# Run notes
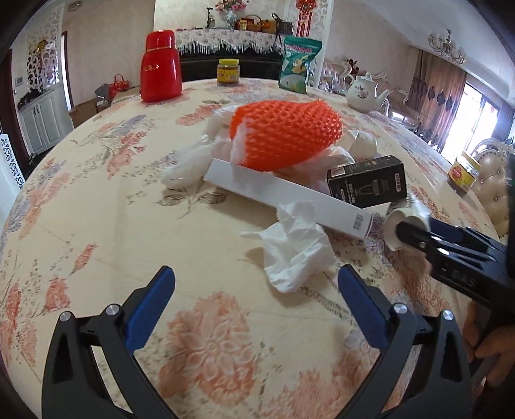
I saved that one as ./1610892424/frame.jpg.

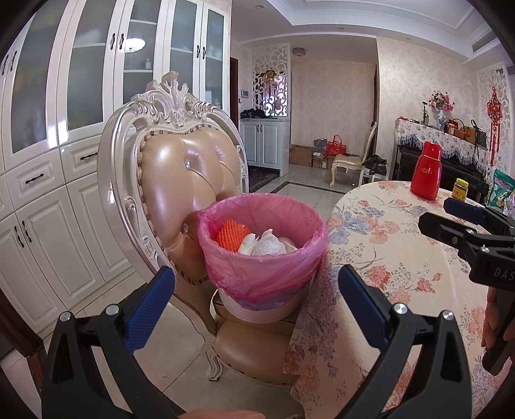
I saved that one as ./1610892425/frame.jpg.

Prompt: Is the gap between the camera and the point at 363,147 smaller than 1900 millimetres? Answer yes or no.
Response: No.

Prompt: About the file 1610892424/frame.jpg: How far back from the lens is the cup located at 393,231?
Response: 159 millimetres.

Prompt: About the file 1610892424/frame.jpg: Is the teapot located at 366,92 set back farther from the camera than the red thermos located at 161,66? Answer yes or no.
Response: Yes.

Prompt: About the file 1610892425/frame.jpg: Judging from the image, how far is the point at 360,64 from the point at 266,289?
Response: 4423 millimetres.

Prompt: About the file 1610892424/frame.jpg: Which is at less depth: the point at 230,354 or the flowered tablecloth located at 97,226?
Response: The point at 230,354.

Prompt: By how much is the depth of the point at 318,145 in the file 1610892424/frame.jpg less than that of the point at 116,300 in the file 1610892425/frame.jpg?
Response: 790 millimetres.

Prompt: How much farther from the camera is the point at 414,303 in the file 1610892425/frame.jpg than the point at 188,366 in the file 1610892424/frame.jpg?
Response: 113 millimetres.

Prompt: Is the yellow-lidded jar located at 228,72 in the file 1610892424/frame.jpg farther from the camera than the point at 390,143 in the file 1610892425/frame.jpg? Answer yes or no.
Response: No.

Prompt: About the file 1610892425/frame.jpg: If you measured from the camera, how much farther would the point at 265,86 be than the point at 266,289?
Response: 2776 millimetres.

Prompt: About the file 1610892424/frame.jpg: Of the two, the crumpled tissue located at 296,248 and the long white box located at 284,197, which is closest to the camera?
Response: The crumpled tissue.

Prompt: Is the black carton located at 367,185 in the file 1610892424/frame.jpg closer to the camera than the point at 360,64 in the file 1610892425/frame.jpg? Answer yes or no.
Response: Yes.

